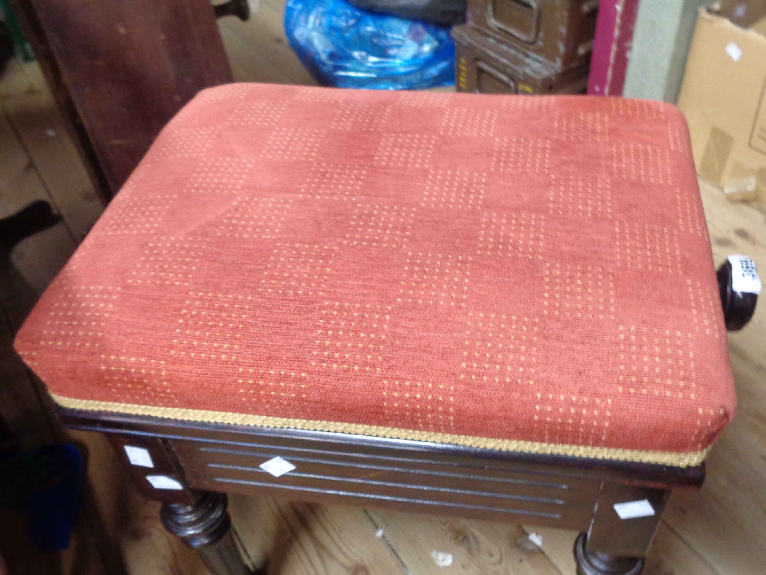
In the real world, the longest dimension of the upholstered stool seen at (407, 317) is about 0.54 m.
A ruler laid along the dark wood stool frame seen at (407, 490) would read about 0.50 m.
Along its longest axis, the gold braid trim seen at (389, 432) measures 0.48 m.
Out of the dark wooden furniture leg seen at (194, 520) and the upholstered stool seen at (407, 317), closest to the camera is the upholstered stool.
